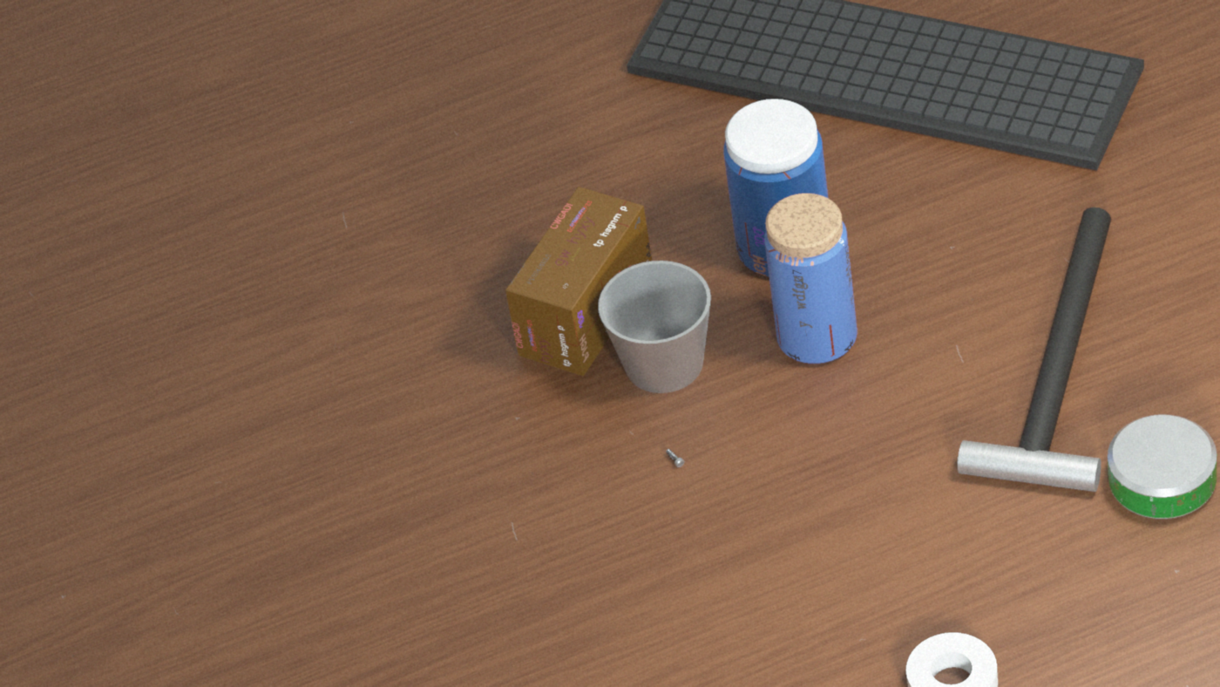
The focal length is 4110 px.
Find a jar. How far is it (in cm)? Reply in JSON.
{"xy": [769, 168], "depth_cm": 335.0}
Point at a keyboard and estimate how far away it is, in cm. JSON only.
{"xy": [898, 72], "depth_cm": 357.8}
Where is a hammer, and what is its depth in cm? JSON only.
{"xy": [1051, 383], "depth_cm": 330.0}
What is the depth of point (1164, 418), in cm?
324.9
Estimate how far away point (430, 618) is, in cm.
324.3
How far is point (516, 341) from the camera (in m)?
3.409
